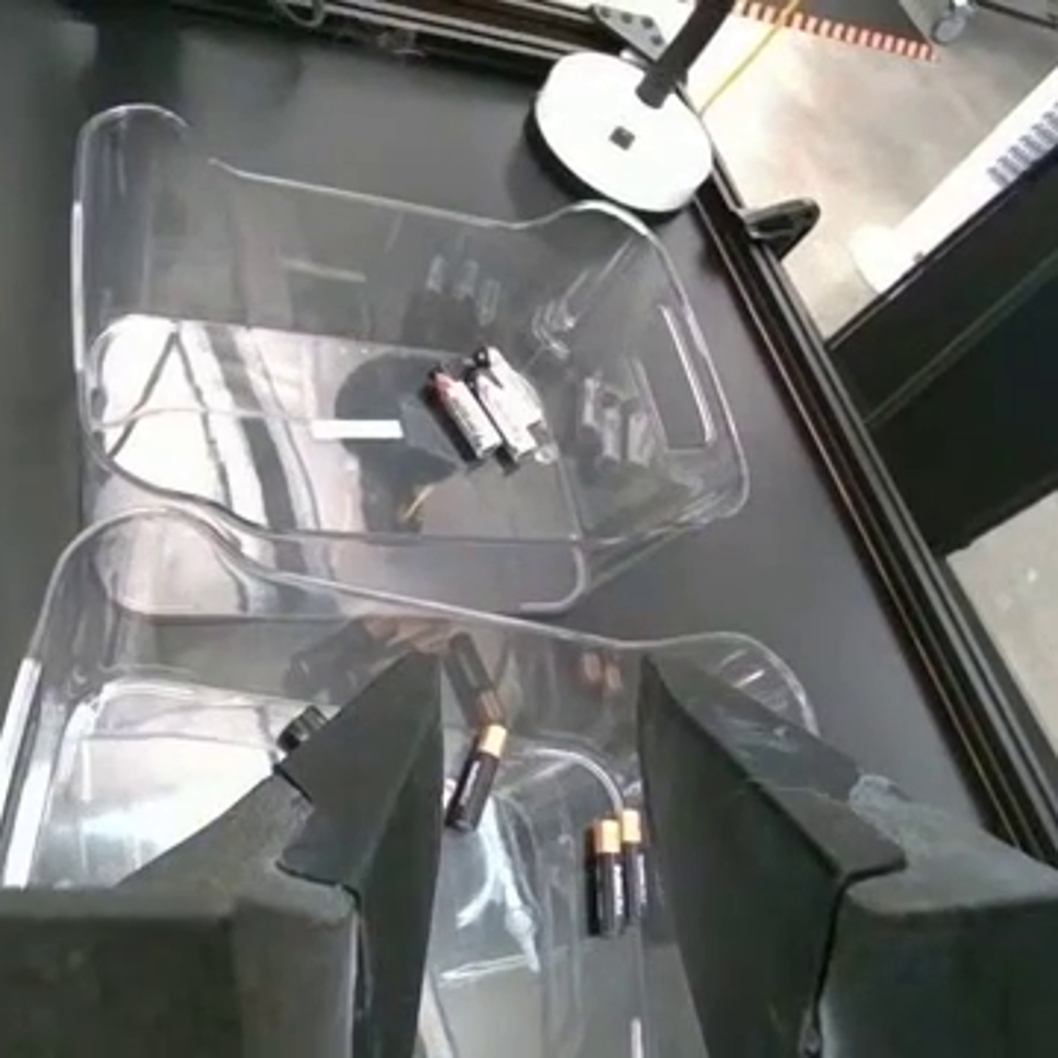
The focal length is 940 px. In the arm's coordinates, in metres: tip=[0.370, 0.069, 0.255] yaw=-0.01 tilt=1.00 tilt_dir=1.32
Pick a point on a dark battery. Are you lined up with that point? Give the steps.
Dark battery: at (636, 909)
Going straight down, the gripper lands at: (201, 1002)
Gap right in the picture ≈ 0.159 m
Gap up in the picture ≈ 0.039 m
Picture right, in the arm's axes = (cos(yaw), sin(yaw)) = (cos(-0.01), sin(-0.01)) = (1.000, -0.010)
Picture up, in the arm's axes = (-sin(yaw), cos(yaw)) = (0.010, 1.000)
Move = gap right · picture right + gap up · picture up = 0.159 · (1.000, -0.010) + 0.039 · (0.010, 1.000) = (0.159, 0.037) m
Goal = tip + move = (0.370, 0.069) + (0.159, 0.037) = (0.529, 0.106) m
Distance to move = √(0.159² + 0.037²) = 0.163 m
Lined up (within 0.02 m)? 0.163 ≥ 0.02, so no
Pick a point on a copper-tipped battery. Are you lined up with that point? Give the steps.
Copper-tipped battery: at (492, 745)
Going straight down, the gripper lands at: (201, 1002)
Gap right in the picture ≈ 0.096 m
Gap up in the picture ≈ 0.094 m
Picture right, in the arm's axes = (cos(yaw), sin(yaw)) = (cos(-0.01), sin(-0.01)) = (1.000, -0.010)
Picture up, in the arm's axes = (-sin(yaw), cos(yaw)) = (0.010, 1.000)
Move = gap right · picture right + gap up · picture up = 0.096 · (1.000, -0.010) + 0.094 · (0.010, 1.000) = (0.097, 0.093) m
Goal = tip + move = (0.370, 0.069) + (0.097, 0.093) = (0.467, 0.162) m
Distance to move = √(0.097² + 0.093²) = 0.134 m
Lined up (within 0.02 m)? 0.134 ≥ 0.02, so no
